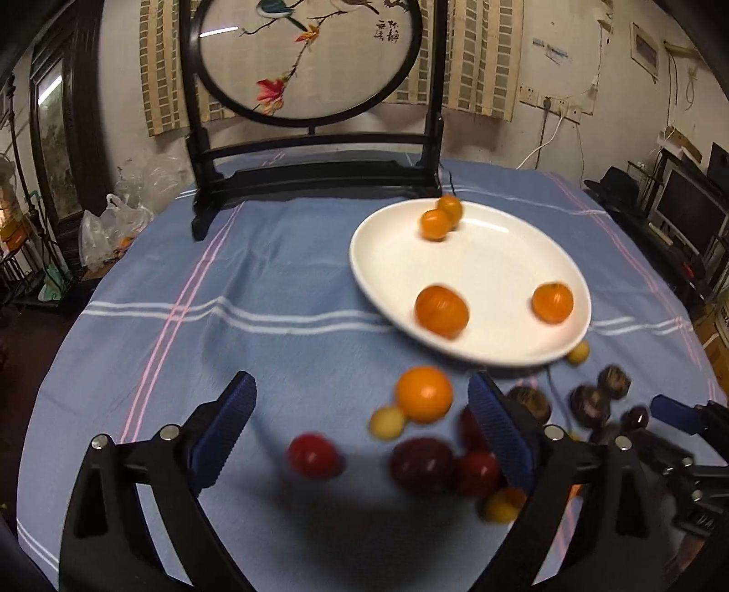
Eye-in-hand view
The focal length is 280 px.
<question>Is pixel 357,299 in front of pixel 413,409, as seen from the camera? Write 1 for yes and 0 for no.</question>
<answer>0</answer>
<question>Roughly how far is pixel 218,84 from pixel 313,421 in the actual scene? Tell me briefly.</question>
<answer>Approximately 39 cm.</answer>
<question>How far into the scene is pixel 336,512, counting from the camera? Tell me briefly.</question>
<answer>It's roughly 13 cm from the lens.</answer>
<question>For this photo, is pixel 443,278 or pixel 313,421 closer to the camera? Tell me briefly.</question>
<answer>pixel 313,421</answer>
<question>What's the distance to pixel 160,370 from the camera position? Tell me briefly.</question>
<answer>I'd say 19 cm.</answer>
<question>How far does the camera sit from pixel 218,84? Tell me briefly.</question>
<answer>Looks like 24 cm.</answer>
